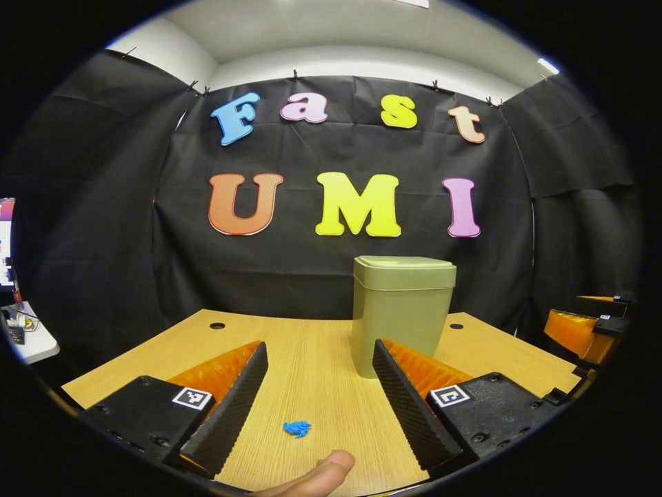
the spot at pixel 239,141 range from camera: 800 millimetres
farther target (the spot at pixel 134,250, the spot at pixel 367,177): the spot at pixel 367,177
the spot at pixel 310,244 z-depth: 797 millimetres
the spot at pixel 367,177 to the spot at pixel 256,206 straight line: 456 millimetres
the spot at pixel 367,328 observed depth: 355 millimetres
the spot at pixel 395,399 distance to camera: 88 millimetres
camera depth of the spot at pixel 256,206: 785 millimetres
